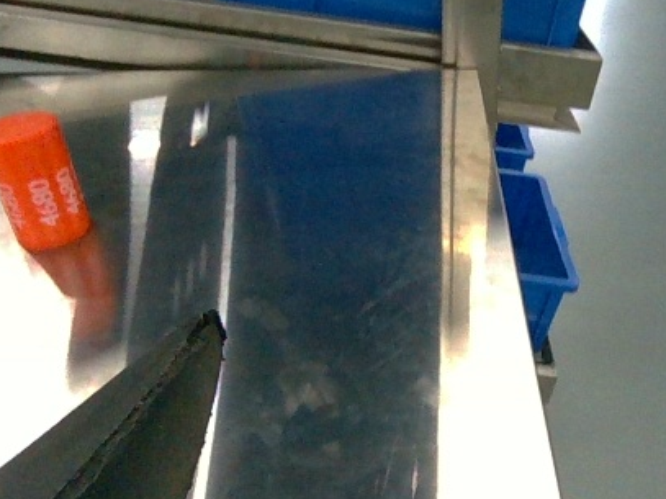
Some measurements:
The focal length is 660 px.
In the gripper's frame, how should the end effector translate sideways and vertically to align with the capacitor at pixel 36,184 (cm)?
It's 26.0 cm to the left and 14.1 cm down in the gripper's frame.
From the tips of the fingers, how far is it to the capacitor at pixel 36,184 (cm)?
Around 40.8 cm to the capacitor at pixel 36,184.
